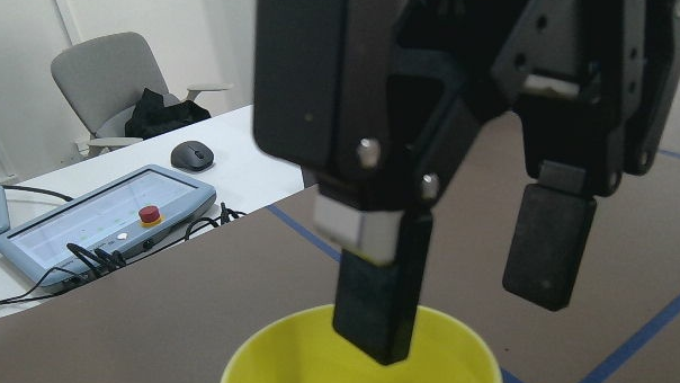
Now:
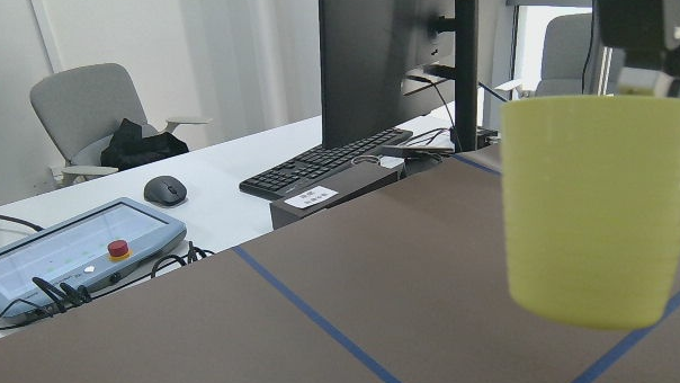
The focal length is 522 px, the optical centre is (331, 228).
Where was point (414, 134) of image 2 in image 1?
hidden
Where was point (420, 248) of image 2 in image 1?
[463, 198]
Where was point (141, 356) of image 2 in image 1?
[181, 317]
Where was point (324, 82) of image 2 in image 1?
hidden
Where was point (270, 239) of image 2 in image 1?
[303, 196]
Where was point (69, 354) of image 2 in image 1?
[108, 318]
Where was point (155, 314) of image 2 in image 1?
[193, 276]
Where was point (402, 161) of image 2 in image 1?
hidden
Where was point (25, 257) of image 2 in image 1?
[57, 227]
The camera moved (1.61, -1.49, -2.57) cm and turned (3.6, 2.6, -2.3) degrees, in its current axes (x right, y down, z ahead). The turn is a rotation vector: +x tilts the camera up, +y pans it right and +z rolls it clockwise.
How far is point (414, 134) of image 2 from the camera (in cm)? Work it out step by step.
In image 1: hidden, so can't triangulate
Depth by eye ≈ 120.1 cm
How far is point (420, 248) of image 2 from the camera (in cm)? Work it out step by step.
In image 1: (463, 198)
Lens distortion: small
Corrected for the turn = (463, 198) rotated by (-3.6, -2.6, 2.3) degrees = (438, 236)
Parallax in x = 438 - 420 = 18 px
Pixels from centre = 438 - 331 = 107 px
Depth = (focal length × move right - pixels from centre × move ahead) / parallax = (522 × 1.61 - 107 × (-2.57)) / 18 = (840.42 - (-274.99)) / 18 = 1115.41 / 18 = 62.0 cm
